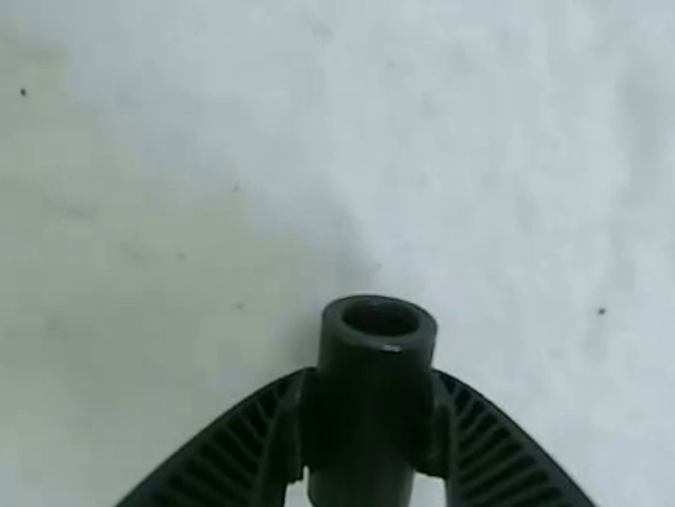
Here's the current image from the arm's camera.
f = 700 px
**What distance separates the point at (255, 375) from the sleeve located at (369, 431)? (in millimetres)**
31 mm

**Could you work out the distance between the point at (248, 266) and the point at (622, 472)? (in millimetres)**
84 mm

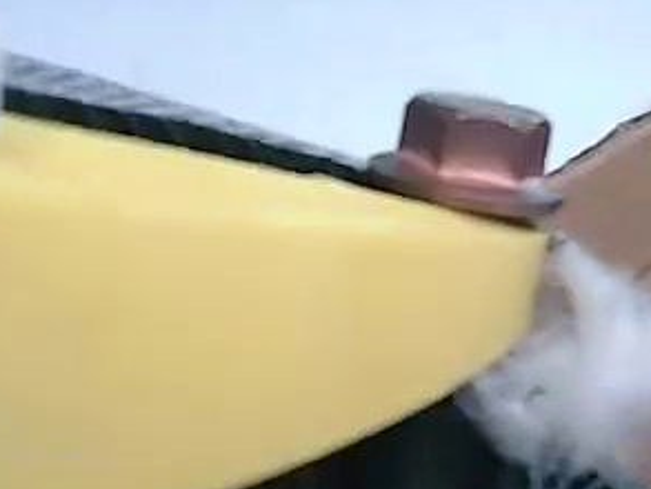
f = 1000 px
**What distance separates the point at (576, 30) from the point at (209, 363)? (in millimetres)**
397 mm

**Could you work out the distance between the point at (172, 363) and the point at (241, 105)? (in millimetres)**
342 mm

